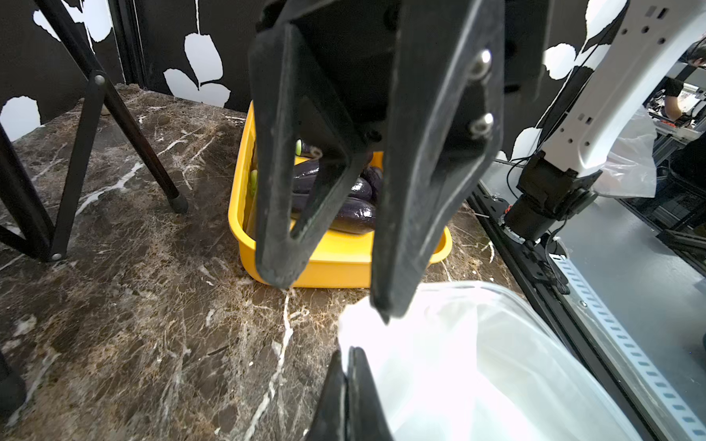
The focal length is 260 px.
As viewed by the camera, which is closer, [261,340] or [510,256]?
[261,340]

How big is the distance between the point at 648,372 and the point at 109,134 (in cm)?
81.5

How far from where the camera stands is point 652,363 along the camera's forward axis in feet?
1.215

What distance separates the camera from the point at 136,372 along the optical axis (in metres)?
0.206

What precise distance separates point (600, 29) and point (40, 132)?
41.40 inches

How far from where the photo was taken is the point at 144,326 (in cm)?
22.9

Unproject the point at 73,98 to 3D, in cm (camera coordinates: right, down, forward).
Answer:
(-47.2, -19.3, 42.2)

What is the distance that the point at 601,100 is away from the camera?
31.6 cm

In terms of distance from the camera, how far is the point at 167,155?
15.53 inches

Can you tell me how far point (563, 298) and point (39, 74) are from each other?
84.2cm

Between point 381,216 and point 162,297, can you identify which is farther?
point 162,297

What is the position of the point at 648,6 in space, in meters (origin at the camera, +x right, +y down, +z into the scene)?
(0.299, -0.202, 0.270)

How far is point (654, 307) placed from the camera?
464 millimetres

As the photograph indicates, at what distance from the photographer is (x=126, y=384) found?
19.9 centimetres

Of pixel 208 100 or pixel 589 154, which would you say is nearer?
pixel 589 154

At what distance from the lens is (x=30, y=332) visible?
0.203 m

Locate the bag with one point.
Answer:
(442,369)

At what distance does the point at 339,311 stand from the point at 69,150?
0.424 metres
